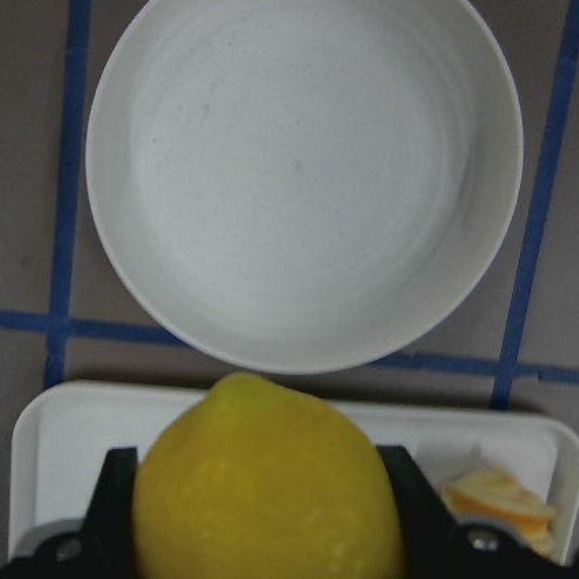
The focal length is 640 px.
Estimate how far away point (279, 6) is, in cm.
29.2
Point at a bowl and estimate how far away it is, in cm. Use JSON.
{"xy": [304, 127], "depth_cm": 30.5}
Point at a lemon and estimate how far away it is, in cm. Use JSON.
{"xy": [262, 483], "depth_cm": 12.1}
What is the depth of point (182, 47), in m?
0.29
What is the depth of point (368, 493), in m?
0.12
